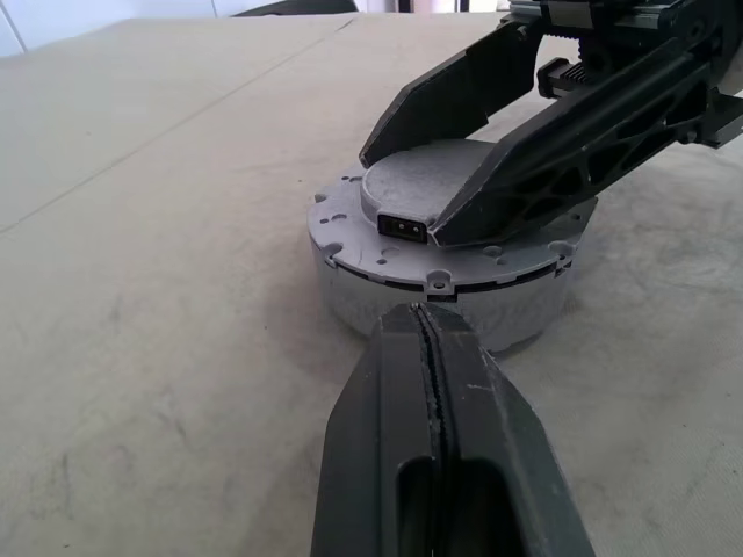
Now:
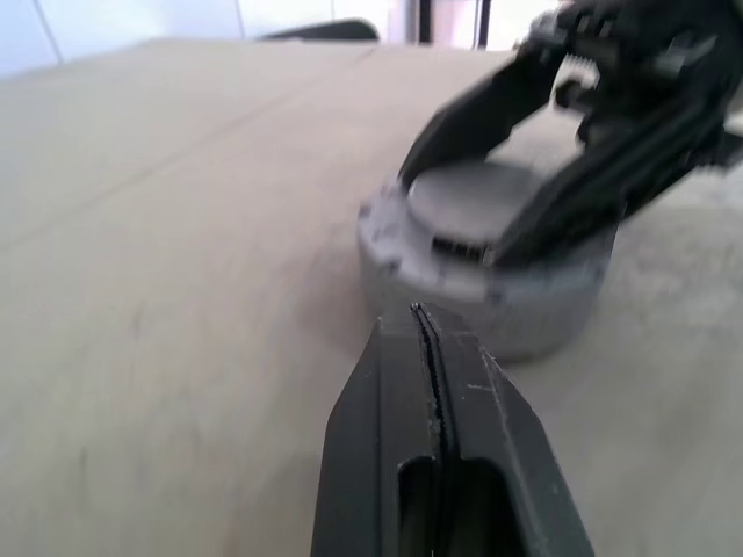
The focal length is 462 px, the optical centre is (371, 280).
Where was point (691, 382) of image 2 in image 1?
[691, 350]
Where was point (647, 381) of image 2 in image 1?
[646, 351]
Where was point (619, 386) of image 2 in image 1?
[617, 359]
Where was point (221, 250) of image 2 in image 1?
[200, 239]
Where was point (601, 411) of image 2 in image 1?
[600, 386]
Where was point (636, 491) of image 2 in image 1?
[639, 468]
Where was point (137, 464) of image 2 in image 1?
[120, 471]
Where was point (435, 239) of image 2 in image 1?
moved
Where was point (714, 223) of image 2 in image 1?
[709, 182]
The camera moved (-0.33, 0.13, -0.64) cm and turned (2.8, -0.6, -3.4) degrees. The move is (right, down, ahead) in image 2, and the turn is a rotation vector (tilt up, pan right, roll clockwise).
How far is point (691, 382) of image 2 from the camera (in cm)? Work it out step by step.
Match in image 1: (691, 350)
Lens distortion: small
Without the rotation = (691, 350) rotated by (-2.8, 0.6, 3.4) degrees = (696, 393)
Disparity in y = 393 − 382 = 11 px
Pixels from centre = 393 − 280 = 113 px
Depth = (focal length × move down − pixels from centre × move ahead) ÷ disparity = (462 × 0.13 − 113 × (-0.64)) ÷ 11 = (60.06 − (-72.32)) ÷ 11 = 132.38 ÷ 11 = 12.0 cm
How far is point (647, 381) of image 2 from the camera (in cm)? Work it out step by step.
Match in image 1: (646, 351)
Lens distortion: small
Without the rotation = (646, 351) rotated by (-2.8, 0.6, 3.4) degrees = (650, 391)
Disparity in y = 391 − 381 = 10 px
Pixels from centre = 391 − 280 = 111 px
Depth = (focal length × move down − pixels from centre × move ahead) ÷ disparity = (462 × 0.13 − 111 × (-0.64)) ÷ 10 = (60.06 − (-71.04)) ÷ 10 = 131.1 ÷ 10 = 13.1 cm
